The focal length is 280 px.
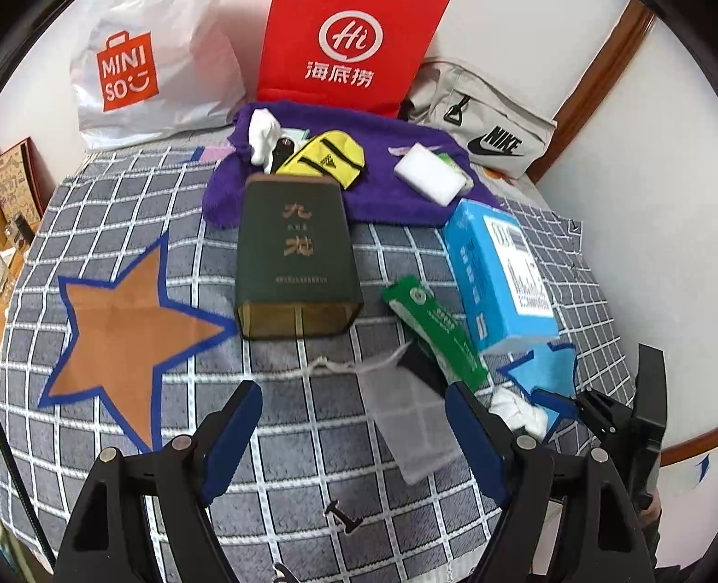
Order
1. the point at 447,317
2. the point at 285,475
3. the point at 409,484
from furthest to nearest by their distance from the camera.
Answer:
the point at 447,317 → the point at 409,484 → the point at 285,475

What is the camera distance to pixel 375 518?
0.15 m

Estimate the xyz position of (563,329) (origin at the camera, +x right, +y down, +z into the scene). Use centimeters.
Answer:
(27.7, 4.5, 30.7)

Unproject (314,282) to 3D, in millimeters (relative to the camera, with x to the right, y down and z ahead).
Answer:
(-26, -5, 166)

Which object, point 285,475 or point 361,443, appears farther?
point 361,443

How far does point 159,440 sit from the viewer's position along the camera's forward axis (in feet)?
0.45

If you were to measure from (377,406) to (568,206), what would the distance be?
744 millimetres

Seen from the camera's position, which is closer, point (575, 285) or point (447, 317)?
point (447, 317)

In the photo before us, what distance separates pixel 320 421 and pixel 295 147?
28.8cm

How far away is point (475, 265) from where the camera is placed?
0.26 m

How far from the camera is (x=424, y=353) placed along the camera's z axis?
23.3cm

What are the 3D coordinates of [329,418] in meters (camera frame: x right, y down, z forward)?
(-0.021, 0.089, 0.185)

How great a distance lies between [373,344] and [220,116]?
1.151ft

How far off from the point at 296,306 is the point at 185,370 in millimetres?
99

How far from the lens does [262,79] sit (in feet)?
1.00

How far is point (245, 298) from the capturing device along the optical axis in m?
0.15

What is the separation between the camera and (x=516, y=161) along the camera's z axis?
0.48 meters

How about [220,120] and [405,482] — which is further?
[220,120]

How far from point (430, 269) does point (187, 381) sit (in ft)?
0.81

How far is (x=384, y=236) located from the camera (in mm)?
290

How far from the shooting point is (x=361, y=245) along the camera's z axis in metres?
0.27

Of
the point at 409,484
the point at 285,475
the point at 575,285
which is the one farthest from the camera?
the point at 575,285

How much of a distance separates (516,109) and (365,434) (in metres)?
0.58
